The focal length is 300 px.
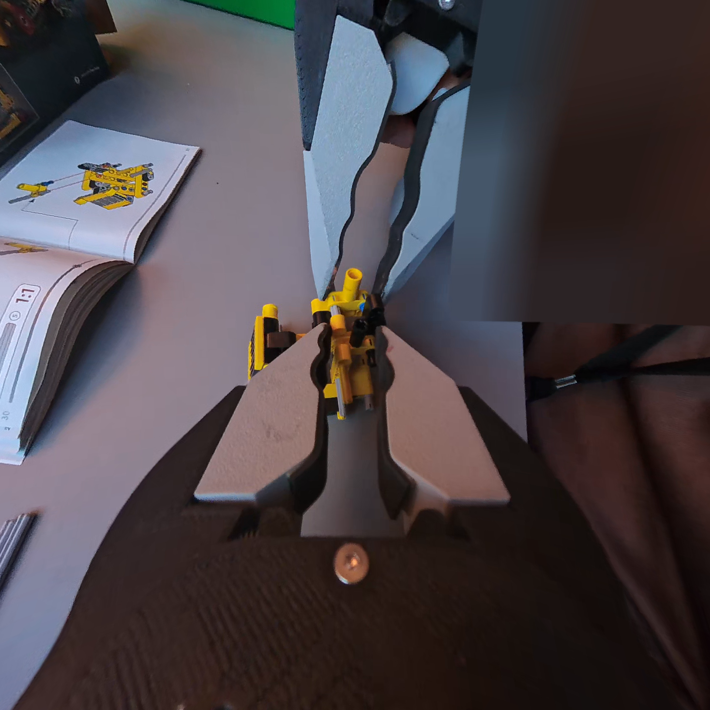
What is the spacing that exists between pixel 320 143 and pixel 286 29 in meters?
0.364

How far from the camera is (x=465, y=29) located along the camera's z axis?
0.105 meters

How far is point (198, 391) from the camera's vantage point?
0.532 feet

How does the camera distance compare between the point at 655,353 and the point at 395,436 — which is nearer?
the point at 395,436

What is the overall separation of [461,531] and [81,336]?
0.209 meters

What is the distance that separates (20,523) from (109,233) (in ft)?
0.526

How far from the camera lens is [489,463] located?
7.1 cm

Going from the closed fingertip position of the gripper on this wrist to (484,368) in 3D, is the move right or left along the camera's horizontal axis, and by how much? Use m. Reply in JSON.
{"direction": "right", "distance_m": 0.084}

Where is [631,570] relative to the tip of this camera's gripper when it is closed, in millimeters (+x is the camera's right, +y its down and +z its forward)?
(156, 137, 16)

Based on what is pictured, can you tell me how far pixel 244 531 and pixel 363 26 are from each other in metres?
0.157

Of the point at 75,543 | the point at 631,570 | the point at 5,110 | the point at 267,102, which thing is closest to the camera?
the point at 75,543

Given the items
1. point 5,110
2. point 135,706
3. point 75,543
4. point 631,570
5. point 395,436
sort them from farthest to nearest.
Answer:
point 5,110, point 631,570, point 75,543, point 395,436, point 135,706

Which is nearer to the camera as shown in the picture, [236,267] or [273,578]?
[273,578]

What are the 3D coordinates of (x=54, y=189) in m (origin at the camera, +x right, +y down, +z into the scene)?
(-0.201, -0.111, 0.199)

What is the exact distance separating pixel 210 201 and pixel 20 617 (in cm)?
24.0

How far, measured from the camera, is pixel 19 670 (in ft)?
0.366

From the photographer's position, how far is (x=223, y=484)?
6.6cm

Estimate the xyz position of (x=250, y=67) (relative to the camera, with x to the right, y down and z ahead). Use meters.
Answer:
(-0.104, -0.285, 0.295)

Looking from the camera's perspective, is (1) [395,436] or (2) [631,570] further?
(2) [631,570]

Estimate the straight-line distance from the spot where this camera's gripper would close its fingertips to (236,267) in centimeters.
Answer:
10.1

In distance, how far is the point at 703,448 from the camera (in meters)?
0.155

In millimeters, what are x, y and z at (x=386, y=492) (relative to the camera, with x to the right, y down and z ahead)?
(8, 36, 77)

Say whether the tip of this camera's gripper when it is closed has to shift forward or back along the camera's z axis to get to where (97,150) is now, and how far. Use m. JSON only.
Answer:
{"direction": "forward", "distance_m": 0.070}

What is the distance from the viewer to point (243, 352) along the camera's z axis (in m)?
0.175

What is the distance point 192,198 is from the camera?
0.218m

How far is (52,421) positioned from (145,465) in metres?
0.052

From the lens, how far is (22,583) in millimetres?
122
